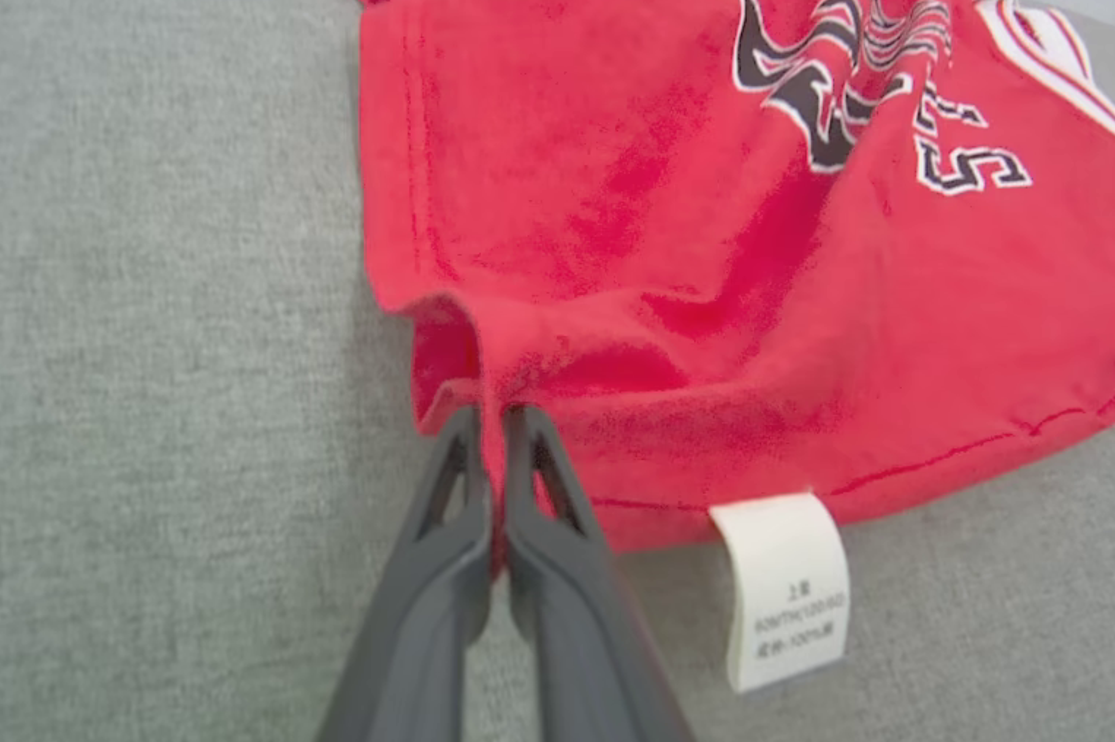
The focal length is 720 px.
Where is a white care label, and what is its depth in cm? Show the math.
Position in the image: (784, 590)
Endpoints: (775, 497), (793, 676)
Size in the image = √((793 − 775)² + (676 − 497)²) = 180 px
Real size ≈ 2.8 cm
Depth = focal length × real size / size in the image = 720 × 2.8 / 180 = 11.2 cm
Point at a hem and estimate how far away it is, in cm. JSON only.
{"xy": [390, 165], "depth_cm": 17.0}
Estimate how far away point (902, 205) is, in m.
0.221
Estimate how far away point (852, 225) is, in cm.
18.1
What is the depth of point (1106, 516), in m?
0.183
